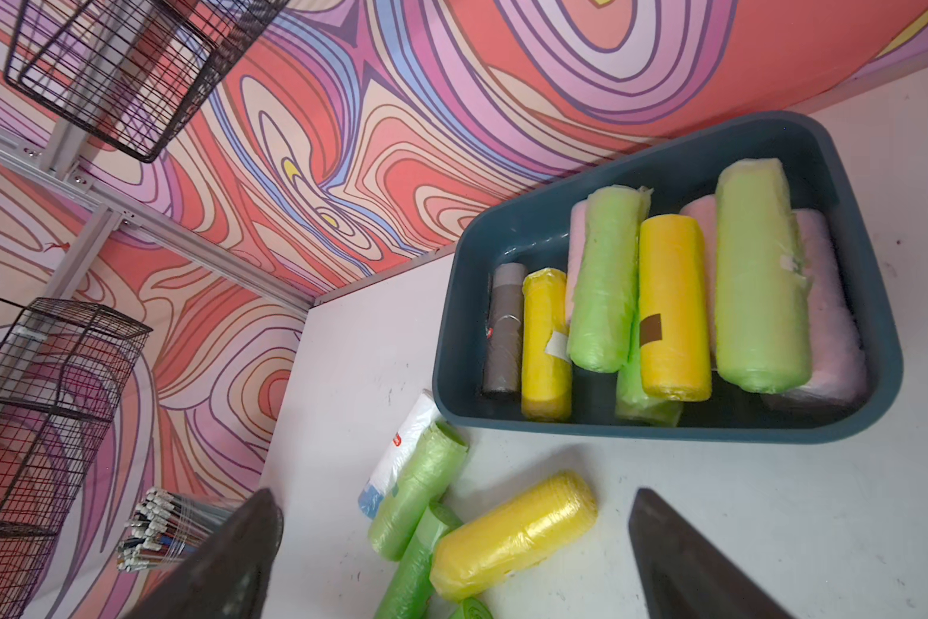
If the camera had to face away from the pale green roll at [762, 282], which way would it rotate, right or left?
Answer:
left
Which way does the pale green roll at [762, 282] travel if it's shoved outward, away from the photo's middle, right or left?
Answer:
right
